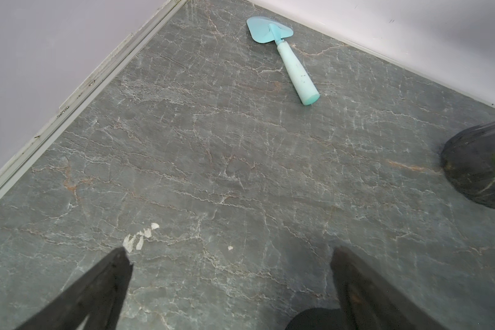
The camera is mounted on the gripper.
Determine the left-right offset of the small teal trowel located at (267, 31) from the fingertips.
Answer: 2.7 inches right or so.
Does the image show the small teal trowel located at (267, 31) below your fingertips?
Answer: No.
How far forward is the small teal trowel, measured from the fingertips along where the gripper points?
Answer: Around 12.6 inches forward.
